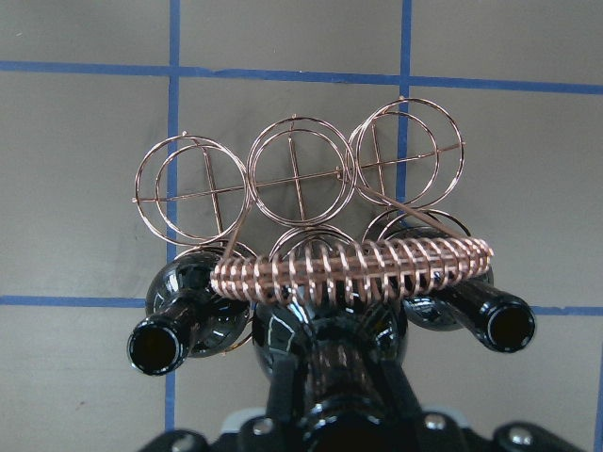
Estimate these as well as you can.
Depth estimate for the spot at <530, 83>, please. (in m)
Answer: 0.46 m
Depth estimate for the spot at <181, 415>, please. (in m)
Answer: 0.46 m
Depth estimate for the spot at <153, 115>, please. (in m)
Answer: 0.44 m
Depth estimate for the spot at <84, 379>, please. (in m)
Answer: 0.46 m
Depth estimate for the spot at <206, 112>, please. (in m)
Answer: 0.44 m
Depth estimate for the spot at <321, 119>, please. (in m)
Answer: 0.45 m
